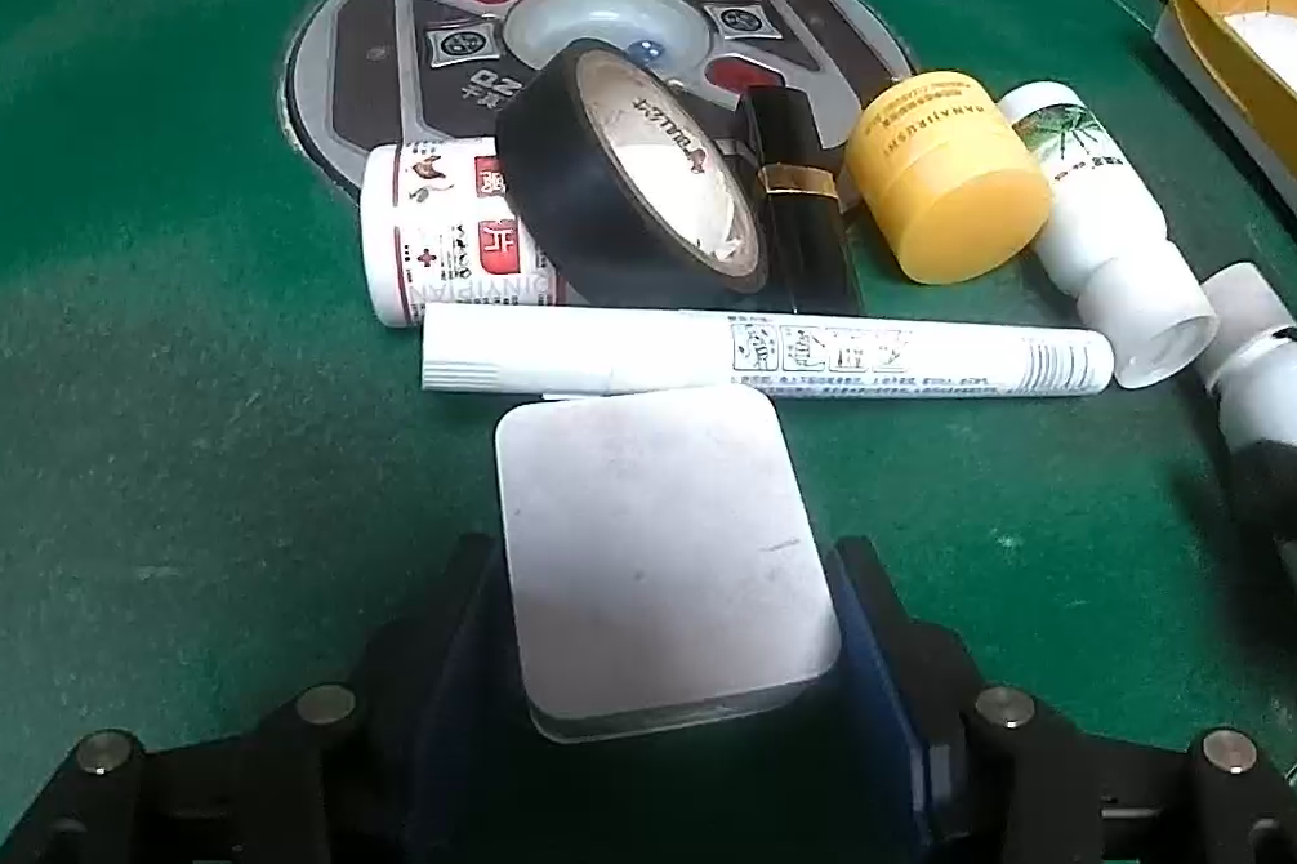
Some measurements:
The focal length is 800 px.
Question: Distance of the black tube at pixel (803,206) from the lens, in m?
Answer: roughly 0.162 m

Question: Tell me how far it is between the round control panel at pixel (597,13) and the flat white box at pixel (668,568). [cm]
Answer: roughly 18.1 cm

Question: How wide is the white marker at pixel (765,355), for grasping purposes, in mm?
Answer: roughly 13 mm

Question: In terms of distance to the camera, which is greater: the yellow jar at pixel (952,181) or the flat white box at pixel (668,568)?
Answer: the yellow jar

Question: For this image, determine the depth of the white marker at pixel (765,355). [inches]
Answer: roughly 5.0 in

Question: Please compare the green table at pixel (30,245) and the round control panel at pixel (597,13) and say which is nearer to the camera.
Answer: the green table

